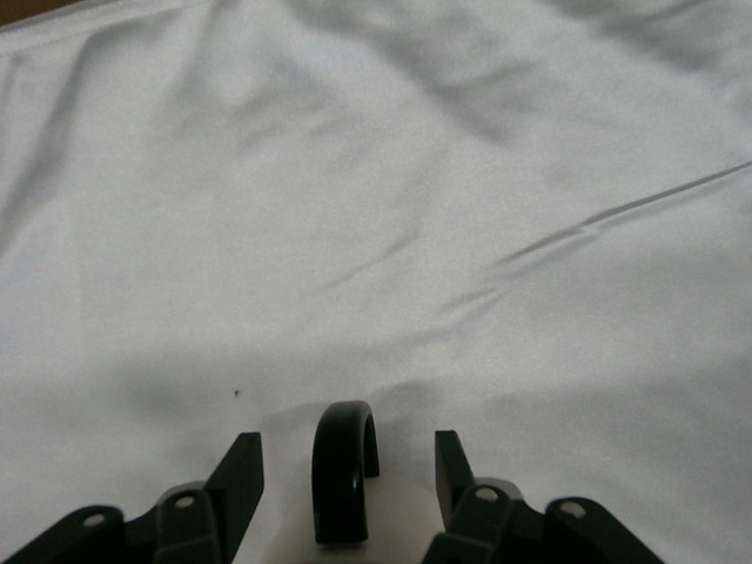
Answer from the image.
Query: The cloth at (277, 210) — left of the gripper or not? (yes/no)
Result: yes
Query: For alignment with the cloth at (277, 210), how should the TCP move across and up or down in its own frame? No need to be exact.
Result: 4 centimeters to the left, 9 centimeters up
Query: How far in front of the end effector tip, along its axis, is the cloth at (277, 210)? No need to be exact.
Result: 6 centimeters
